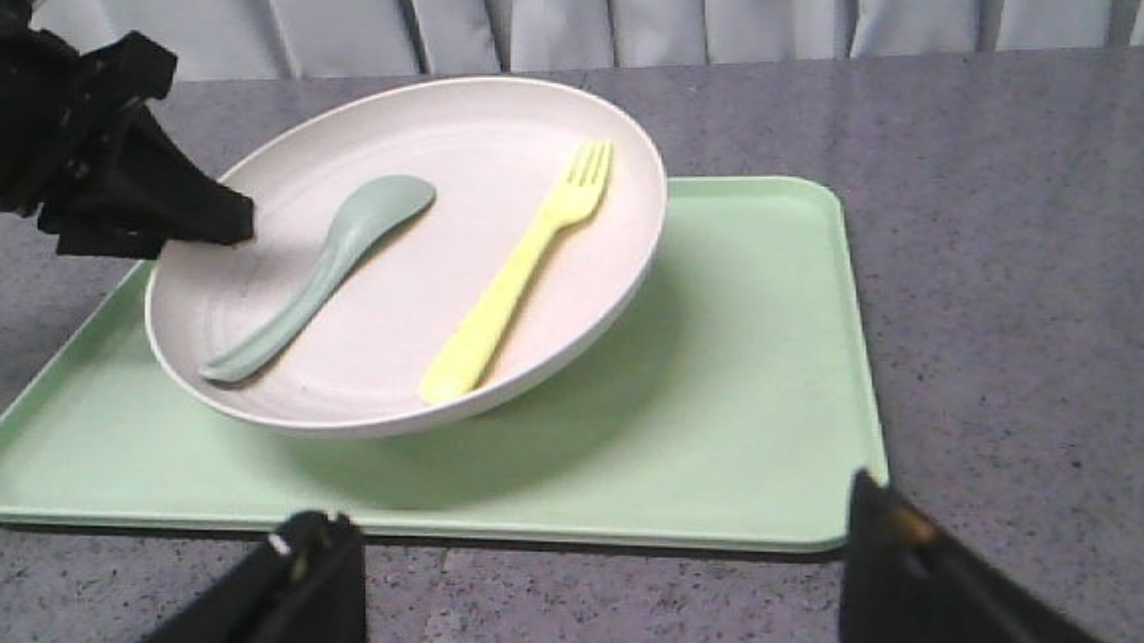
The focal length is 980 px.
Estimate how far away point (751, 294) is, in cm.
48.0
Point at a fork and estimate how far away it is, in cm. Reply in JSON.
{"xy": [455, 370], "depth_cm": 39.8}
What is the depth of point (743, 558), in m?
0.35
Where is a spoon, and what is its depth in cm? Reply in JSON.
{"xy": [380, 205], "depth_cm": 47.8}
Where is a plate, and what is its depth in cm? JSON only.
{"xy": [491, 141], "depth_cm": 49.5}
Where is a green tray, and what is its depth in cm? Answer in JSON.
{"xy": [715, 419], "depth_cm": 40.9}
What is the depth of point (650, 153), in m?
0.43
